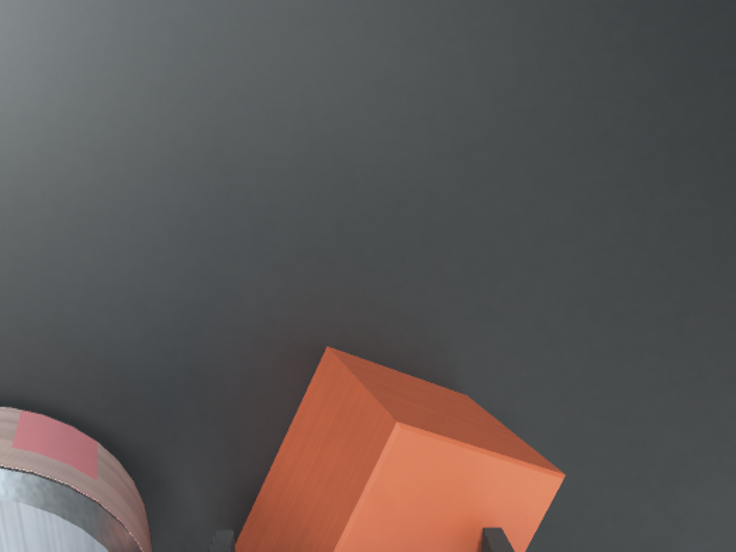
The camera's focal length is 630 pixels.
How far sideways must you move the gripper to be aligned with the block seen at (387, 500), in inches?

0.2 in right

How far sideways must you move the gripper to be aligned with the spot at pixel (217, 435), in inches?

1.4 in left

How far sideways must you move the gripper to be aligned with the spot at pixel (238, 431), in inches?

1.2 in left

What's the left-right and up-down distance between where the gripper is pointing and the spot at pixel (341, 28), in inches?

0.2 in left and 4.6 in up

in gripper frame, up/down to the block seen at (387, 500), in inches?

0.7 in up

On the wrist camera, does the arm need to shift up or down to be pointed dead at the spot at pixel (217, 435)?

up

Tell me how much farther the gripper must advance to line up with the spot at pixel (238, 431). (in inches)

1.2 in

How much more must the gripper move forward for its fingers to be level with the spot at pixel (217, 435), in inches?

1.1 in

